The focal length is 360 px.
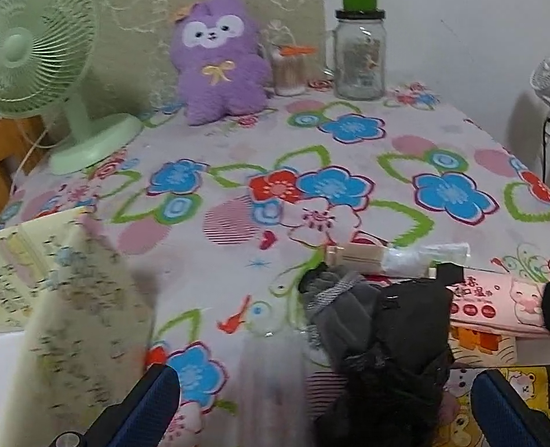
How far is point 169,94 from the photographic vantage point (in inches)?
24.21

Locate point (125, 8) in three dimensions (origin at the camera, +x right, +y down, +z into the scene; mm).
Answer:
(-272, -379, 502)

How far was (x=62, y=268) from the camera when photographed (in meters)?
0.144

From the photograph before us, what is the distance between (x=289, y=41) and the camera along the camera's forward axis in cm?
58.0

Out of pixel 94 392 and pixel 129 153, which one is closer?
pixel 94 392

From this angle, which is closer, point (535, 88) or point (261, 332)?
point (261, 332)

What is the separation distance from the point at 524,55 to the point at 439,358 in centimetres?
79.1

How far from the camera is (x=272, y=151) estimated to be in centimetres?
40.4

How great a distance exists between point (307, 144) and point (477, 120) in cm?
52.4

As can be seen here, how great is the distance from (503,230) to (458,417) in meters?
0.187

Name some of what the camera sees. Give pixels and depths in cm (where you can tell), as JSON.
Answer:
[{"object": "flowered tablecloth", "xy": [348, 173], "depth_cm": 34.4}, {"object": "small swab jar", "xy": [291, 67], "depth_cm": 52.8}, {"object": "green desk fan", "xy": [31, 47]}, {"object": "clear plastic packet", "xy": [274, 417]}, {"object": "purple plush toy", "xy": [219, 57], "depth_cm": 47.2}, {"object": "yellow fabric bin", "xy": [1, 324]}]

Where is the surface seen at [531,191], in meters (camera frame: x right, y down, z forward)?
(0.257, -0.040, 0.293)

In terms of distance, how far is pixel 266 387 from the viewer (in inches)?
6.35

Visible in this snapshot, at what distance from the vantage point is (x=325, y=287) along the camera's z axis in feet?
0.626

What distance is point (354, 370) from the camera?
135mm

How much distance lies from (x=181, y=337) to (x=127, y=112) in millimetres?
542

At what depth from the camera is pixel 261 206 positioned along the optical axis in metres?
0.317

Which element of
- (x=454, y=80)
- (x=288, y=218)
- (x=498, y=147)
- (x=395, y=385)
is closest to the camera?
(x=395, y=385)
